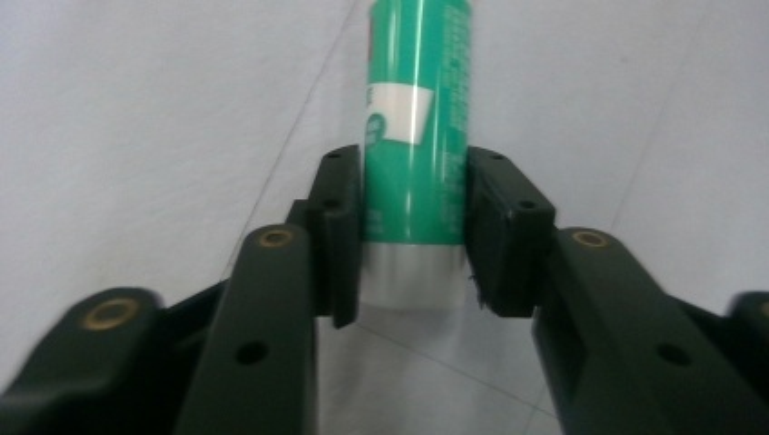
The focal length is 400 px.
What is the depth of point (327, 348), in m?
0.107
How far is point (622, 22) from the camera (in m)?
0.111
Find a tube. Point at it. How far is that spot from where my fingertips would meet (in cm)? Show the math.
Where the fingertips would meet: at (402, 200), depth: about 10.8 cm
Tube: at (418, 136), depth: about 8.5 cm
Forward = object depth - fingertip depth = 8.5 - 10.8 = -2.3 cm
Right of the fingertips: about 0.3 cm
Down from the fingertips: about -1.3 cm
Distance = sqrt(forward^2 + right^2 + down^2) = sqrt((-2.3)^2 + 0.3^2 + (-1.3)^2) = 2.7 cm
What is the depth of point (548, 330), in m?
0.074
